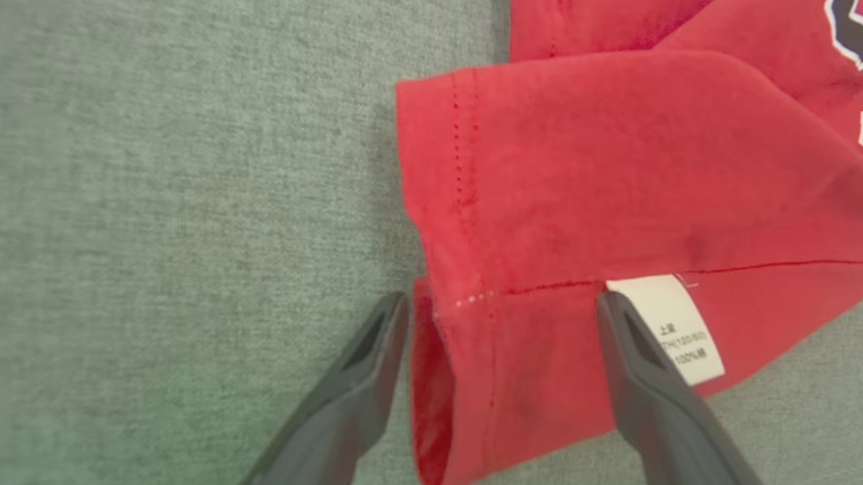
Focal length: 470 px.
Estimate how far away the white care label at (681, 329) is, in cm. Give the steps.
Real size ≈ 3.6 cm
Edge pixels: (637, 277), (720, 375)
Size in the image = √((720 − 637)² + (375 − 277)²) = 128 px
Depth = focal length × real size ÷ size in the image = 470 × 3.6 ÷ 128 = 13.2 cm
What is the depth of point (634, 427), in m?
0.084
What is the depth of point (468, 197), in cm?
10.8
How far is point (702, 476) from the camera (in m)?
0.066
